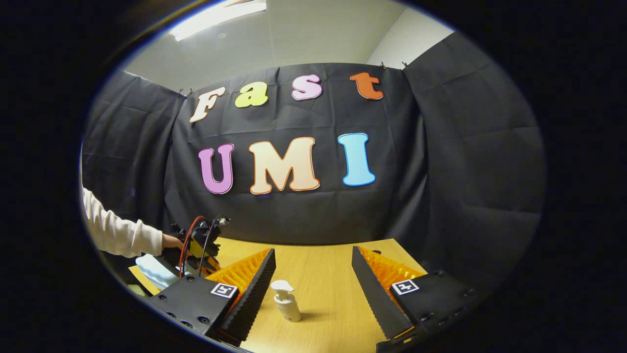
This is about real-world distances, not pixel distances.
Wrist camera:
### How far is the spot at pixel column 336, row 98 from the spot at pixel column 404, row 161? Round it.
23 in

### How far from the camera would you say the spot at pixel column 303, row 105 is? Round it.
33 in

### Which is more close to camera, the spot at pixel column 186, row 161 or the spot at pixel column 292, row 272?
the spot at pixel column 292, row 272

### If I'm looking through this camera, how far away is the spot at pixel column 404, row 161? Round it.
29 in

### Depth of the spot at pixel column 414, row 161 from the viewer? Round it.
29 in

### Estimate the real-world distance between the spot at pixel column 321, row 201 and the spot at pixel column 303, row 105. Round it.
25 in

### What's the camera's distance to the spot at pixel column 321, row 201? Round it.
30 in

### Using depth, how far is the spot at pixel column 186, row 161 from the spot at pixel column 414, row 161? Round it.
57 in

